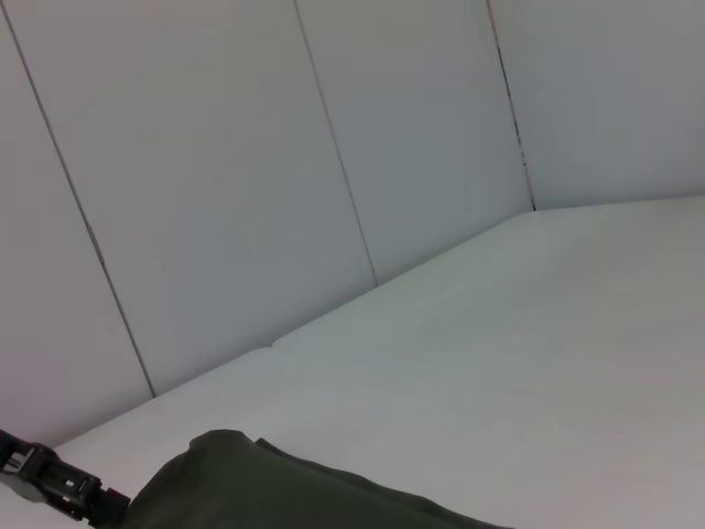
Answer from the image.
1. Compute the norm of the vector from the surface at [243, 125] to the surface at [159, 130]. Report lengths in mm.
Around 122 mm.
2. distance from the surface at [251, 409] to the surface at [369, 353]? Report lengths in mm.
It's about 149 mm.
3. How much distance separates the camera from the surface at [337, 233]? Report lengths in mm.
That's 1031 mm.
